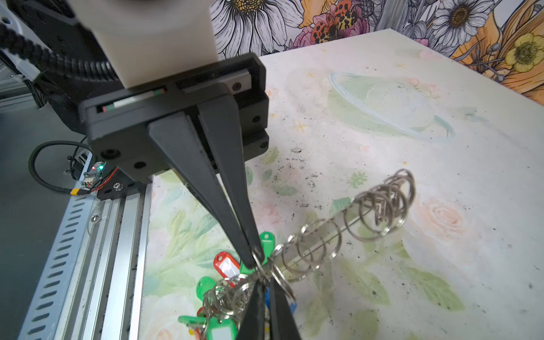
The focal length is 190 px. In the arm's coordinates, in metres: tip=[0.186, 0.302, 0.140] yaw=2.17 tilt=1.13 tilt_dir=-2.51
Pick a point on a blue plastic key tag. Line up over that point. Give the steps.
Blue plastic key tag: pixel (266, 295)
Going straight down, the gripper lands at: (274, 314)
Offset right in the picture ~ 0.002 m
Offset up in the picture ~ -0.005 m (as if seen from straight overhead; perspective puts the point's pixel above the landing spot)
Picture right, in the arm's axes = (cos(yaw), sin(yaw)) = (cos(2.17), sin(2.17)) = (-0.564, 0.826)
Picture up, in the arm's axes = (-sin(yaw), cos(yaw)) = (-0.826, -0.564)
Move = offset right * picture right + offset up * picture up = 0.002 * (-0.564, 0.826) + (-0.005) * (-0.826, -0.564) = (0.003, 0.004) m
Goal = tip + move = (0.186, 0.302) + (0.003, 0.004) = (0.189, 0.306) m
Distance to move = sqrt(0.003**2 + 0.004**2) = 0.005 m
Lined up before the move (within 0.02 m)? 0.005 < 0.02, so yes
